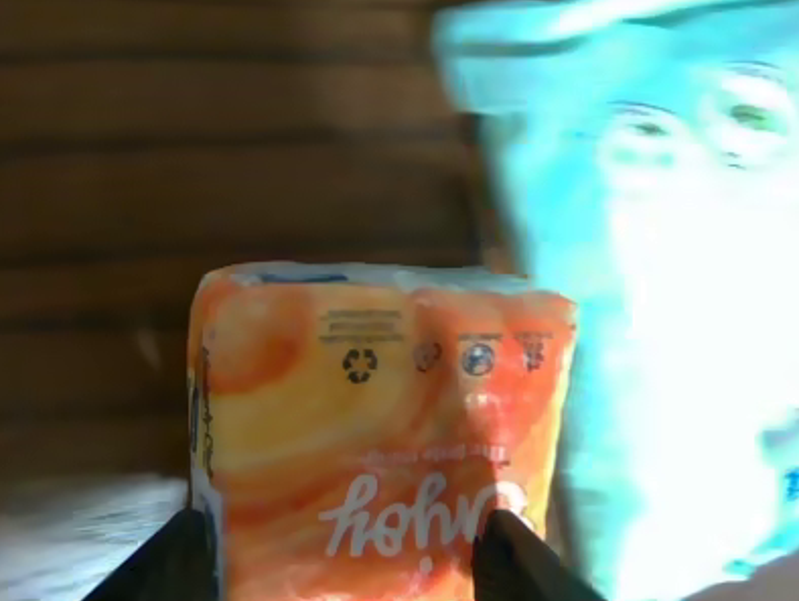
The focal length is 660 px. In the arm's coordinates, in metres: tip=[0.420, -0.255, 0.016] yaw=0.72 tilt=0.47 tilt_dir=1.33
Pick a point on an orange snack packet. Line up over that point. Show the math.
Orange snack packet: at (382, 455)
Spot straight below the gripper: (331, 548)
Gap right in the picture: about 0.002 m
Gap up in the picture: about 0.018 m
Picture right, in the arm's axes = (cos(yaw), sin(yaw)) = (cos(0.72), sin(0.72)) = (0.752, 0.659)
Picture up, in the arm's axes = (-sin(yaw), cos(yaw)) = (-0.659, 0.752)
Move = gap right * picture right + gap up * picture up = 0.002 * (0.752, 0.659) + 0.018 * (-0.659, 0.752) = (-0.010, 0.015) m
New position = tip + move = (0.420, -0.255) + (-0.010, 0.015) = (0.410, -0.240) m
Length of the move = sqrt((-0.010)^2 + 0.015^2) = 0.018 m
Already lined up (within 0.02 m)? 0.018 < 0.02, so yes
